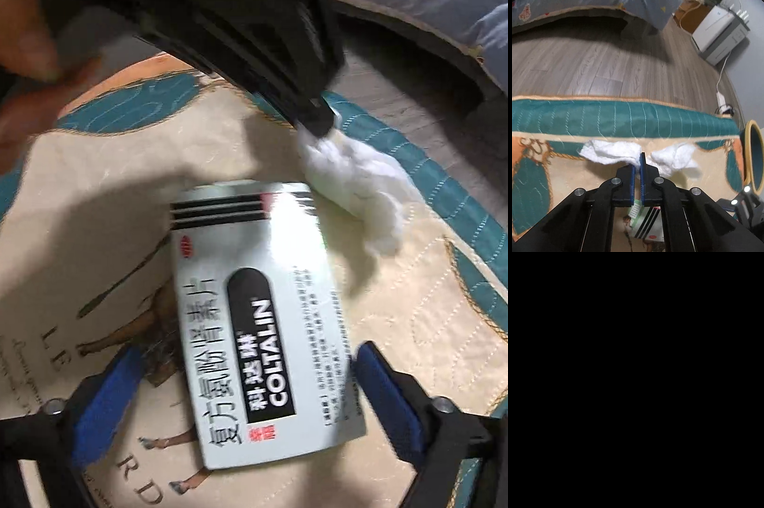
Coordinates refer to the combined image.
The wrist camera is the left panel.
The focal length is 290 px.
Width-wise, the white medicine box at 257,329 comes in at 6.8 centimetres.
